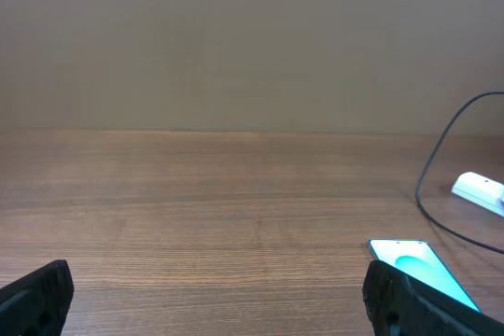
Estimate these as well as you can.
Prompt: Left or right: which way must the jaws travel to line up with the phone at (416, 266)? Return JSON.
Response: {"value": "right"}

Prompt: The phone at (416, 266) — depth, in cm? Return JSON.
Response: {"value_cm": 32.1}

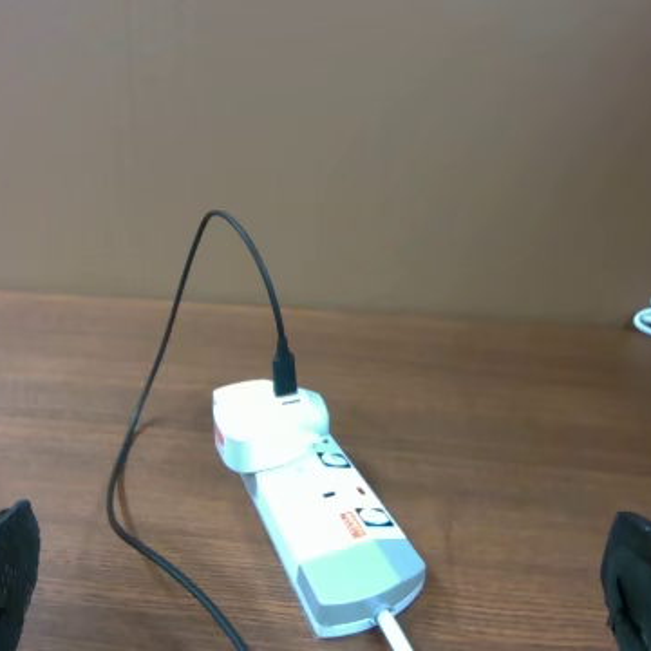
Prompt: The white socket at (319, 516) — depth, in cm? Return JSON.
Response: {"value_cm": 32.4}

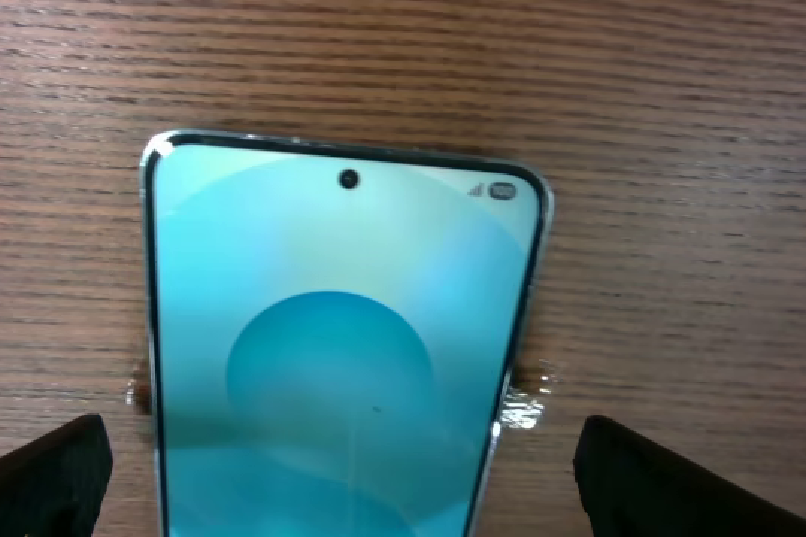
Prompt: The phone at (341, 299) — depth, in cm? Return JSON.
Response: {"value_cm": 9.0}

